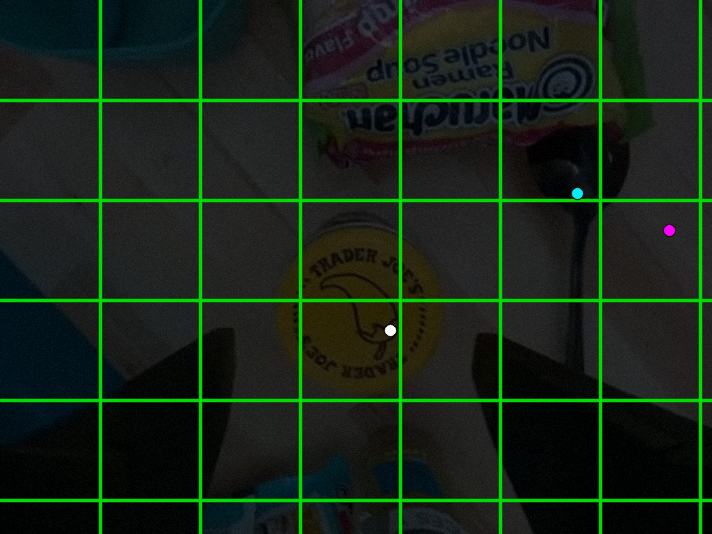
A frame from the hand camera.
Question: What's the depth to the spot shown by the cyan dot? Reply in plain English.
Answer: Roughly 221 mm from the viewpoint.

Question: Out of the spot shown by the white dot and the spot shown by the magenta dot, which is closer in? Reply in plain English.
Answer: The spot shown by the white dot, I think.

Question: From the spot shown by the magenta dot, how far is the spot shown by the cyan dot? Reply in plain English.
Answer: The distance is about 56 mm.

